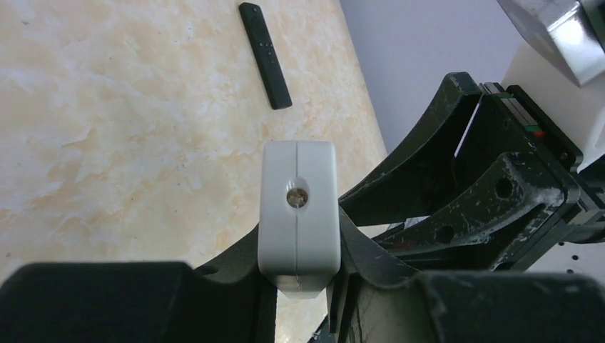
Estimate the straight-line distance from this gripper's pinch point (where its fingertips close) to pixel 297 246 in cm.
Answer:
7.0

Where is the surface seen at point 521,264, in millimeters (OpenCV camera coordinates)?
(101, 44, 144)

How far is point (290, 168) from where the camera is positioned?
0.09 m

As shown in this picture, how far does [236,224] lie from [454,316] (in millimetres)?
325

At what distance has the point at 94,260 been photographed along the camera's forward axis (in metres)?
0.23

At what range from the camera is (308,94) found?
528 mm

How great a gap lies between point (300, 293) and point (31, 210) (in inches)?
8.06

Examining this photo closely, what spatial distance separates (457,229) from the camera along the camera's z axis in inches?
5.12

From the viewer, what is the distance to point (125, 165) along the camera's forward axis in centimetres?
26.0

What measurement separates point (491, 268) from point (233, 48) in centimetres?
37.6

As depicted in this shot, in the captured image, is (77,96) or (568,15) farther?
(77,96)

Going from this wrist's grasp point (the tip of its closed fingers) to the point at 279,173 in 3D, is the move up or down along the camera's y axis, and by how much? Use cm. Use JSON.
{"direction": "up", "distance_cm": 1.9}

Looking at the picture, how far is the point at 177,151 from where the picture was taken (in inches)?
11.93

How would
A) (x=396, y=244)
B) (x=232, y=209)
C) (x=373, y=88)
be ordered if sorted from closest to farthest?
(x=396, y=244) < (x=232, y=209) < (x=373, y=88)

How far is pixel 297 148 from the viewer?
8.8 centimetres

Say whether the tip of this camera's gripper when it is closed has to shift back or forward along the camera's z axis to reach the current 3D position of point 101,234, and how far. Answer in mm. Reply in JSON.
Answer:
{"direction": "forward", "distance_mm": 86}

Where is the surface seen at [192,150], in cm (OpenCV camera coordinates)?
(-11.9, -2.2, 31.7)

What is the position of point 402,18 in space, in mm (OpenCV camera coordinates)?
(226, -361, 725)

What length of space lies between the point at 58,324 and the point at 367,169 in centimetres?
65.6

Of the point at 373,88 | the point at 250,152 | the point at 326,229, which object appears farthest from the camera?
the point at 373,88

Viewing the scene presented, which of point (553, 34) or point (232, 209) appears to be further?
point (232, 209)

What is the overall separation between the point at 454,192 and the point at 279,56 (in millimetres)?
383

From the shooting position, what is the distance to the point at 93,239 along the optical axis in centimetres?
23.0

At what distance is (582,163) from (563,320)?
4.39 inches

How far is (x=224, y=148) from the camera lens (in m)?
0.35

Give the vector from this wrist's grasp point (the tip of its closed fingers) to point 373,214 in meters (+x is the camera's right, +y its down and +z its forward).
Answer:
(0.042, 0.008, 0.047)

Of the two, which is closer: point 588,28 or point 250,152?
point 588,28
